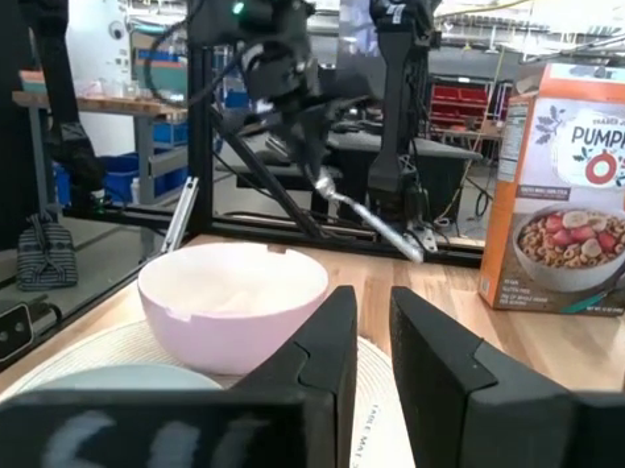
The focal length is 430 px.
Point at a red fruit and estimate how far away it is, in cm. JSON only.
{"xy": [582, 232], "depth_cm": 58.9}
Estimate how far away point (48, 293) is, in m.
2.519
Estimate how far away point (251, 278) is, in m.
0.515
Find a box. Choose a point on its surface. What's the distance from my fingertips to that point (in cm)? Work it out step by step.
Where the fingertips would meet: at (375, 307), depth ~ 10.9 cm
Box: at (594, 124), depth ~ 54.0 cm
Ahead = object depth - fingertip depth = 54.0 - 10.9 = 43.1 cm
Right of the fingertips ~ 32.1 cm
Down from the fingertips ~ -16.0 cm
Distance = sqrt(ahead**2 + right**2 + down**2) = sqrt(43.1**2 + 32.1**2 + (-16.0)**2) = 56.1 cm
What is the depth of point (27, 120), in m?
2.702
